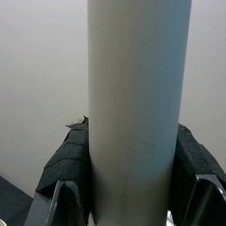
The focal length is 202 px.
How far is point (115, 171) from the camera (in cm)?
6.4
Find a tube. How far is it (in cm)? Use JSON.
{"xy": [138, 101], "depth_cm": 5.8}
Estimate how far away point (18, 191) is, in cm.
58.5
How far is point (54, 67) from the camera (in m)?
0.611
